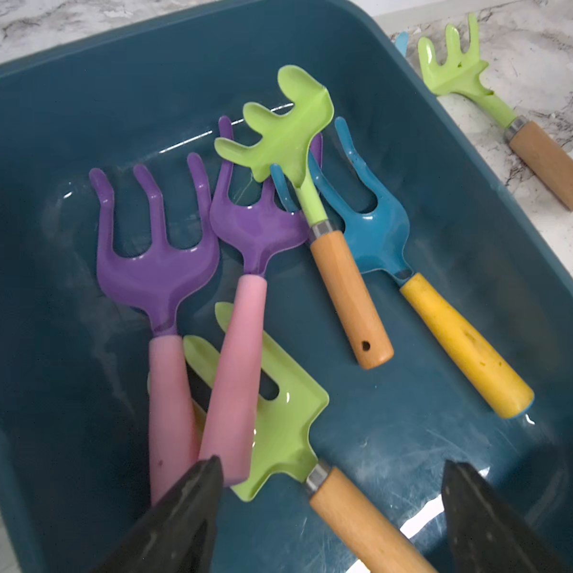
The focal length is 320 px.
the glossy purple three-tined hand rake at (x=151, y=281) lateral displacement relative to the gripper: left by 10.8 centimetres
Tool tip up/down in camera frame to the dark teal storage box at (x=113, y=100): up
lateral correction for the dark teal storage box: left by 12.5 centimetres
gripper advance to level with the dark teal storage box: 15.0 centimetres
